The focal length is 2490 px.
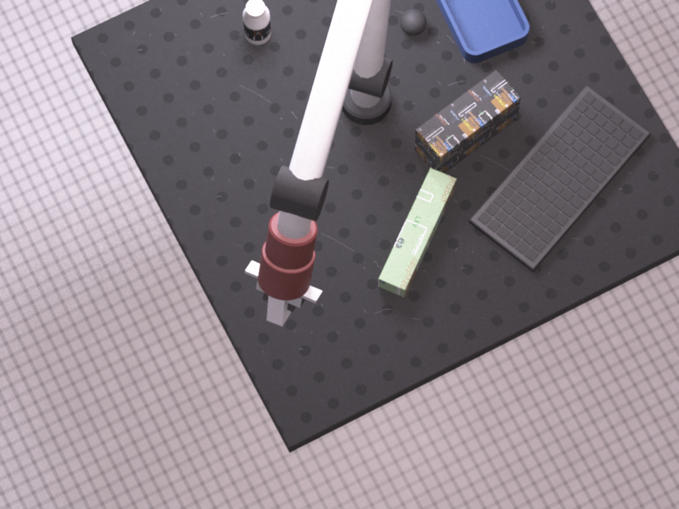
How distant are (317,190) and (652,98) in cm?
147.9

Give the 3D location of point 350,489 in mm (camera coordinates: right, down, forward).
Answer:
(20, 430, 4555)

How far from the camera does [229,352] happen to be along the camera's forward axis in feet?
15.226

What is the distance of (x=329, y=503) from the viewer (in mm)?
4546

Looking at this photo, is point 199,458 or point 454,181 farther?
point 199,458

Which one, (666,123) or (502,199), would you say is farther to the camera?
(666,123)

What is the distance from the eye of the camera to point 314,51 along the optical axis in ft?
13.261

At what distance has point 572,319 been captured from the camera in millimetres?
4656

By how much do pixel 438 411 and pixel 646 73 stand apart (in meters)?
0.789

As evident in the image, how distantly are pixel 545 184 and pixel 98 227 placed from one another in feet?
3.618

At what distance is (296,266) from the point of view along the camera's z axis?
11.738ft

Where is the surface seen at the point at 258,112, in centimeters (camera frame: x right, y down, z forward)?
(-13.0, -22.9, 400.8)

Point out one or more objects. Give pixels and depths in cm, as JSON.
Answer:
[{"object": "keyboard", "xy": [559, 178], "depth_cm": 394.9}]

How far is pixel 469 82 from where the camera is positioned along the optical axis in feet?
13.196

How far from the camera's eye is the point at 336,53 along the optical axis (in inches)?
137.30

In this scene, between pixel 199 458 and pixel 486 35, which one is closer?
pixel 486 35

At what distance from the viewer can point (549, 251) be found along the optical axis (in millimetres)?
3915

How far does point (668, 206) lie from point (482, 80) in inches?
14.07
